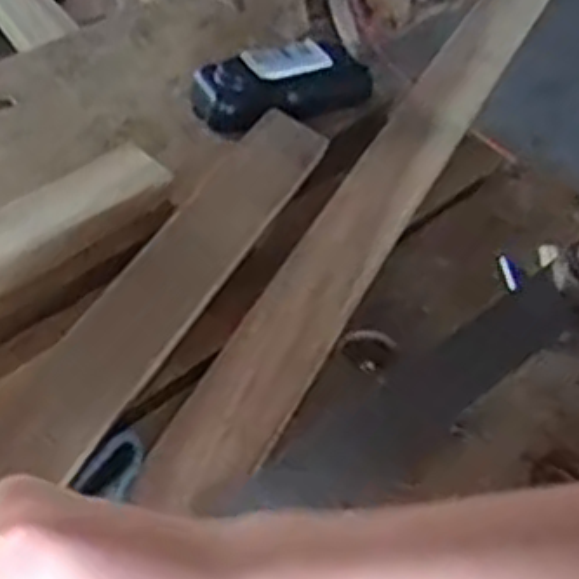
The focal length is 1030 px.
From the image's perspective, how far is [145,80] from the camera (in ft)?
2.097

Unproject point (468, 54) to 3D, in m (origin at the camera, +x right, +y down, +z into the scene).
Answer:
(0.113, -0.151, 0.691)

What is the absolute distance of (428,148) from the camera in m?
0.602

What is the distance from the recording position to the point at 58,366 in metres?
0.442

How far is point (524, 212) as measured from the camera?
58.4cm

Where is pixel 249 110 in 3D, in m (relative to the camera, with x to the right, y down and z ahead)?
(-0.024, -0.104, 0.603)

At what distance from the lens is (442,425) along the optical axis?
46.5 cm

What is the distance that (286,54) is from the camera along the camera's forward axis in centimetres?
62.6

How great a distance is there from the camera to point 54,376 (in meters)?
0.437

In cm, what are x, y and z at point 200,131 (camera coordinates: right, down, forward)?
(-5.3, -9.3, 60.7)

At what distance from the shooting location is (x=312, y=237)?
1.766ft

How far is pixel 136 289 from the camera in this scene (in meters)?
0.486

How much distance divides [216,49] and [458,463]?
0.339m

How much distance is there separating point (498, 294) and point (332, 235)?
0.284ft
